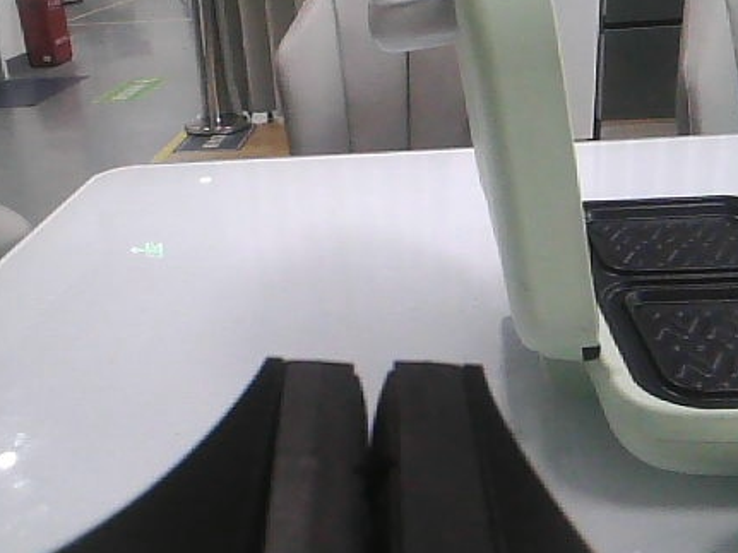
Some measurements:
Which one is more distant from the lens: pixel (555, 84) or pixel (209, 490)? Use a full sentence. -> Between pixel (209, 490) and pixel (555, 84), the one that lies farther from the camera is pixel (555, 84).
What depth would a depth sensor at the camera report for pixel (627, 291)? Tell me briefly. -> Pixel (627, 291) is at a depth of 18.1 inches.
Along the camera's viewing axis, how much farther is pixel (173, 315) than pixel (550, 57)? Use a full sentence. -> The depth gap between pixel (550, 57) and the farther pixel (173, 315) is 11.8 inches.
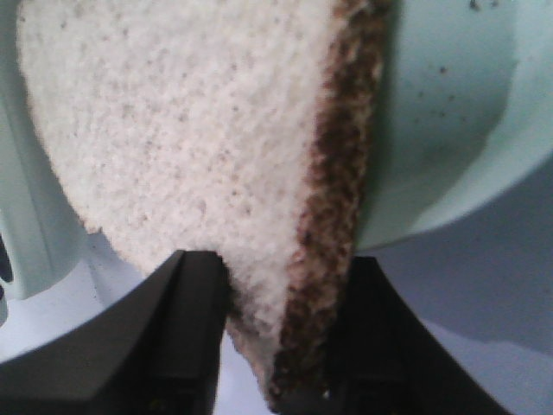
Which one is more distant from the lens: pixel (532, 41) or pixel (58, 21)? Use a full sentence. -> Between pixel (58, 21) and pixel (532, 41), the one that lies farther from the camera is pixel (58, 21).
What depth would a depth sensor at the camera report for pixel (211, 98)? Tell me briefly. -> Pixel (211, 98) is at a depth of 4.1 inches.
Along the camera's viewing axis, how much farther is pixel (253, 380) than pixel (222, 278)? Use a full sentence. -> The depth gap between pixel (222, 278) and the farther pixel (253, 380) is 3.9 inches.
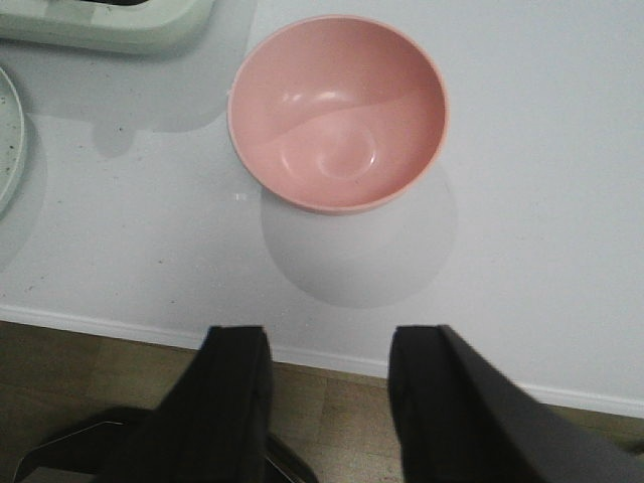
Which one is more distant from the lens: pixel (275, 229) or pixel (606, 445)? Use a full sentence. -> Between pixel (606, 445) and pixel (275, 229), the one that lies farther from the camera is pixel (275, 229).
What depth would a depth sensor at the camera report for pixel (7, 170)? Tell me briefly. -> Pixel (7, 170) is at a depth of 13.7 inches.
